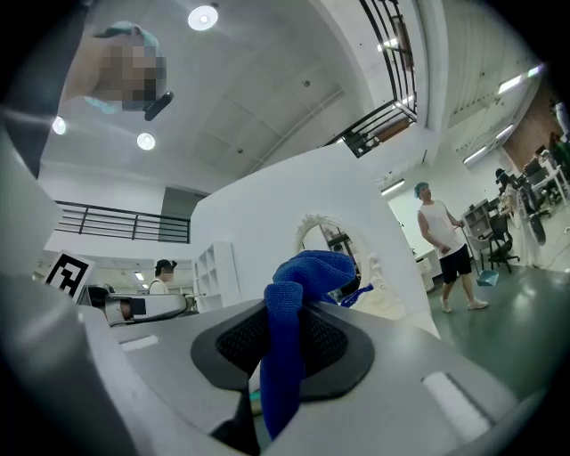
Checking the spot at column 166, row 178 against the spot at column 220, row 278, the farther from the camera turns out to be the spot at column 166, row 178.
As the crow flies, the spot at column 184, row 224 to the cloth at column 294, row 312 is 4.48 m.
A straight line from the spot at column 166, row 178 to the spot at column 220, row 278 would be 3.93 m long.
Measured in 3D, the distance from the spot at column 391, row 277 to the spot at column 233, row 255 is 1.65 m.
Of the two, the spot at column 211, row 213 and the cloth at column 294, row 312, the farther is the spot at column 211, row 213.
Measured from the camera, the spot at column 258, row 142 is 4.29 m away.
